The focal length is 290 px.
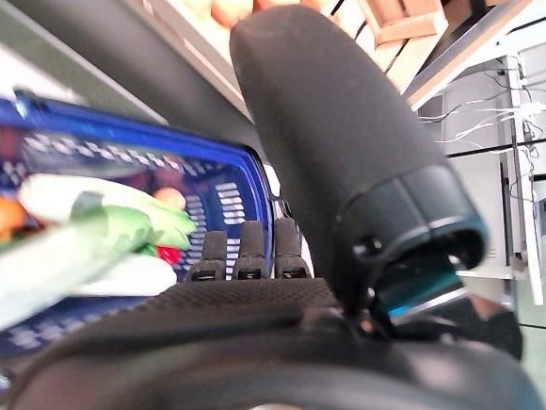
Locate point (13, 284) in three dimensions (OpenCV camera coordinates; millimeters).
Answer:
(-263, 80, 294)

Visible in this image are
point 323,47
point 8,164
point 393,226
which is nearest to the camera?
point 393,226

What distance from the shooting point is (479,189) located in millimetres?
1335

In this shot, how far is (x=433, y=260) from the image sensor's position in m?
0.059

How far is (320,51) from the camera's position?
0.070m

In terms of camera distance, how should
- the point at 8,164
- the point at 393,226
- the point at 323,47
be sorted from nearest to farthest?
1. the point at 393,226
2. the point at 323,47
3. the point at 8,164

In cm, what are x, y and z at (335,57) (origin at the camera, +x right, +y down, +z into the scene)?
(1.5, -3.6, 6.8)

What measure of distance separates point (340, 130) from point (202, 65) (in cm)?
38.2

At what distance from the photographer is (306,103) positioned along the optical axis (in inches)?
2.53

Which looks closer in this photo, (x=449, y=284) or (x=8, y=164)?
(x=449, y=284)

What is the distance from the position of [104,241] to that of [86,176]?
14.4 centimetres

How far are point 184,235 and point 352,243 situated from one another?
562mm

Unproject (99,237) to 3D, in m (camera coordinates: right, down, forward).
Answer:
(-0.238, 0.045, 0.399)

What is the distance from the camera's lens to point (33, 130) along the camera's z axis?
327 millimetres

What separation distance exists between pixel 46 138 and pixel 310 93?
401 millimetres

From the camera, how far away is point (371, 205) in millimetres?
52

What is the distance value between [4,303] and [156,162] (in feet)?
0.844

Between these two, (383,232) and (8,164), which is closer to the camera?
(383,232)

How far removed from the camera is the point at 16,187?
437mm

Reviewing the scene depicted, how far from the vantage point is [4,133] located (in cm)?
32.1

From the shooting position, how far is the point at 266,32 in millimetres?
80

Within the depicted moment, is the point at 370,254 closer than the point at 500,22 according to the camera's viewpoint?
Yes
